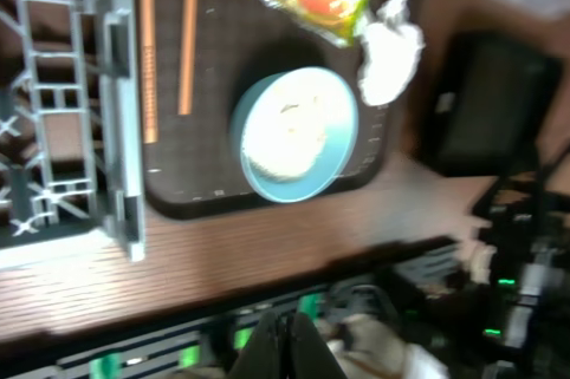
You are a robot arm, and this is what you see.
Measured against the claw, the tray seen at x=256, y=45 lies left.
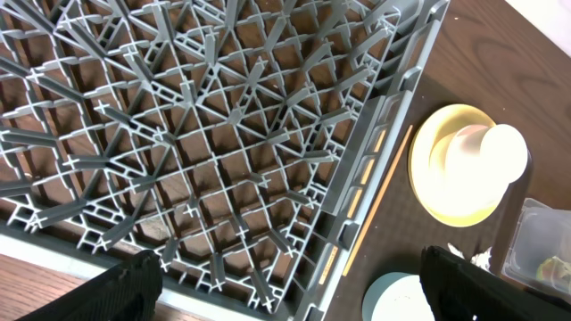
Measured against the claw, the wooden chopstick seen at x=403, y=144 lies right.
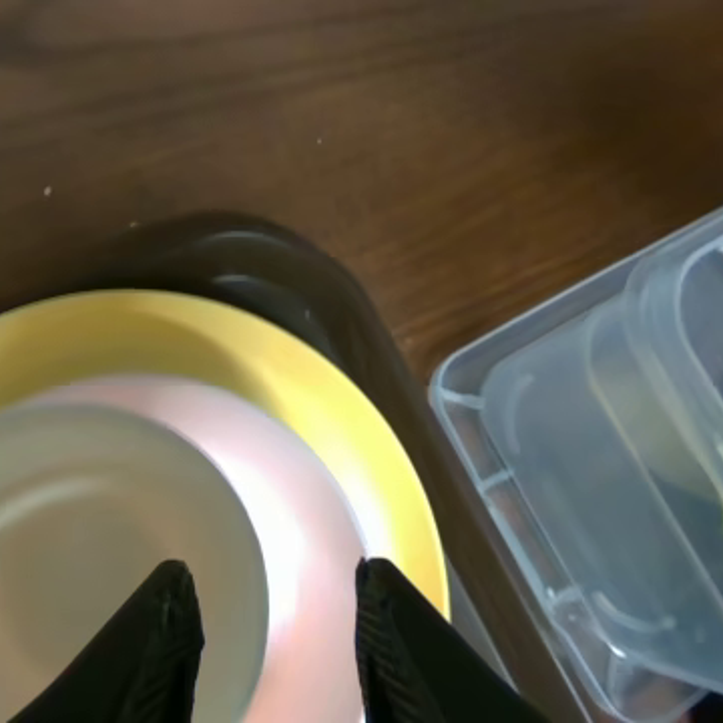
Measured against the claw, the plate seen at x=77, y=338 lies left.
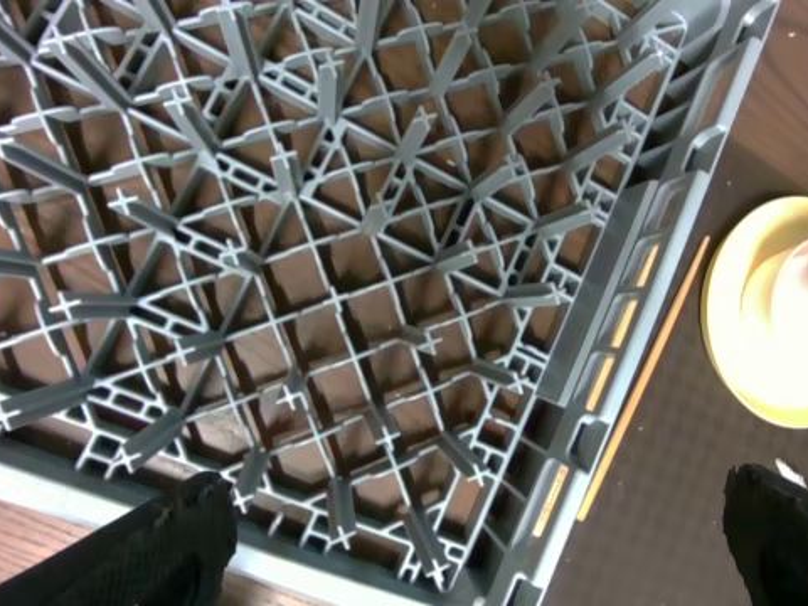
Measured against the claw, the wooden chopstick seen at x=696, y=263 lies right.
